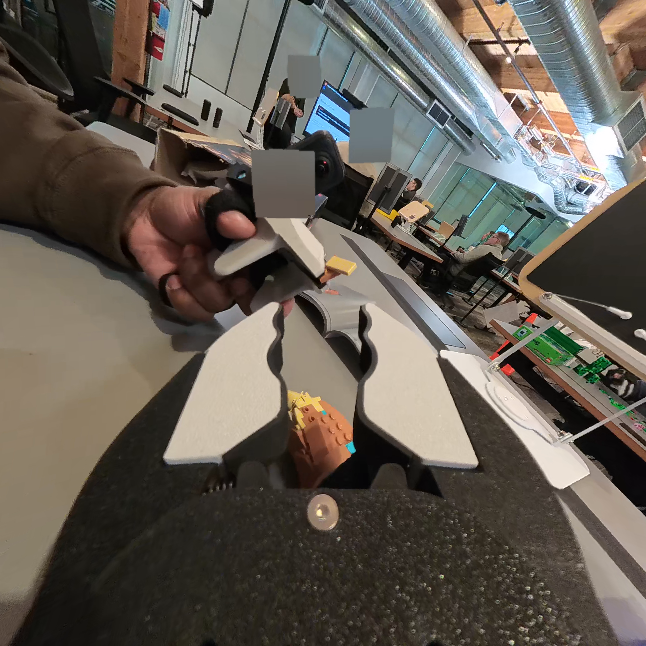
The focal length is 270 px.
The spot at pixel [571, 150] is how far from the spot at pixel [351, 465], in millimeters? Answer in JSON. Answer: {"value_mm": 6851}
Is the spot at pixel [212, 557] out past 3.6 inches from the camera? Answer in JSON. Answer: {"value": false}
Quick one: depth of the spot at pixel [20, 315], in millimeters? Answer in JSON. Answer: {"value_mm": 178}
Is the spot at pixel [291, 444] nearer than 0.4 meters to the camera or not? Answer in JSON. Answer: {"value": true}
